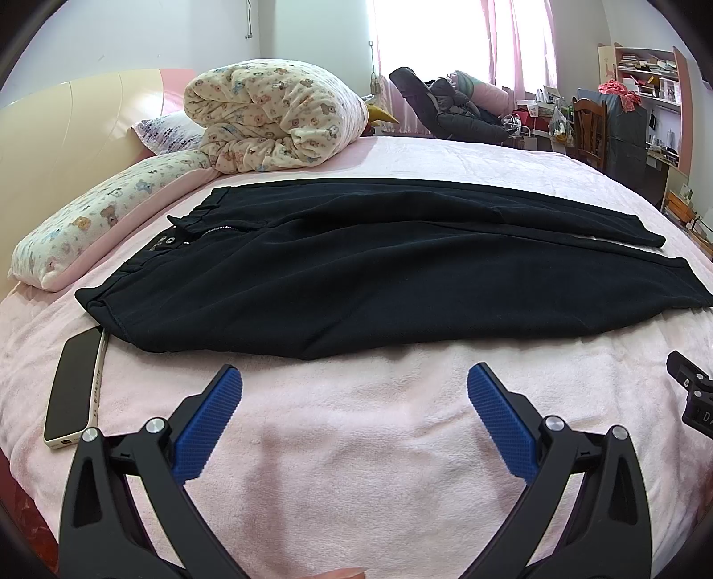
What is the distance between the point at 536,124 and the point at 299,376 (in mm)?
2412

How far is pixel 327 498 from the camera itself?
0.314 ft

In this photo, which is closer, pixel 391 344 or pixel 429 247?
pixel 391 344

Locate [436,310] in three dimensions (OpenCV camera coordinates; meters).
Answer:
(0.059, 0.014, 0.194)

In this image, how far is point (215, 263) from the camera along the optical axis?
260 millimetres

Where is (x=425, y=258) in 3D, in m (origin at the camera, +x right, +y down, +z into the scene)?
(0.066, -0.032, 0.252)

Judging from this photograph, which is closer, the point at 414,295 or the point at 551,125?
the point at 414,295

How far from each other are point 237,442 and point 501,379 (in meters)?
0.155

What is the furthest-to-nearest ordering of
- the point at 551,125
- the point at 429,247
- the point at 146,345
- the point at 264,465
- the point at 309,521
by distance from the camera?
the point at 551,125 > the point at 429,247 > the point at 146,345 > the point at 264,465 > the point at 309,521

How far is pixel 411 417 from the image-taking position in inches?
5.06

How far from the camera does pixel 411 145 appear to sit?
90.2 centimetres

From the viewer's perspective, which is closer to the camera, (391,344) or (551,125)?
(391,344)

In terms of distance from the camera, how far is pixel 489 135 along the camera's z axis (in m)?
1.332

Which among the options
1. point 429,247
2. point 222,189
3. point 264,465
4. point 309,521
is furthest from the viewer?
point 222,189

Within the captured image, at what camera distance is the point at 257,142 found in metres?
0.644

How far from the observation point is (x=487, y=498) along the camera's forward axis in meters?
0.088

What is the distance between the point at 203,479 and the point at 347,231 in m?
0.273

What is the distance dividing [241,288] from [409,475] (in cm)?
19.2

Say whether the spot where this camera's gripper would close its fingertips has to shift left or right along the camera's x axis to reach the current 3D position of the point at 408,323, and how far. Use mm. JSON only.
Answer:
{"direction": "right", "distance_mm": 36}

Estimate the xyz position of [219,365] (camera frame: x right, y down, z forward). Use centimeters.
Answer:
(-9.5, 5.1, 16.8)

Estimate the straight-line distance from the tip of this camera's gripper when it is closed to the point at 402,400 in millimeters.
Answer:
36

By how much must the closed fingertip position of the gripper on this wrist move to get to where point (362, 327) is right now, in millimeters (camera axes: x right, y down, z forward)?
(5, -11, 53)

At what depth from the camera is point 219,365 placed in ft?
0.550

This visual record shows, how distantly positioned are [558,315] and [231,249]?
33.3 centimetres

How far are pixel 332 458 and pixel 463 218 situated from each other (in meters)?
0.312

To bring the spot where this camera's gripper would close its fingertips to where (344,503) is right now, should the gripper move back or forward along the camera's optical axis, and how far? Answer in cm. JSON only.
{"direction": "back", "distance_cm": 3.6}

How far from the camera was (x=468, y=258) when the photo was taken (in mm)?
256
